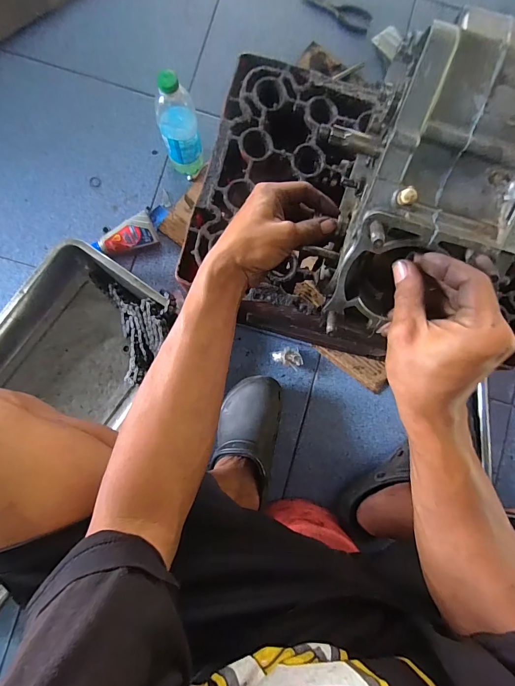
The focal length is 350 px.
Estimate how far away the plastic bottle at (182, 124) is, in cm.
59.9
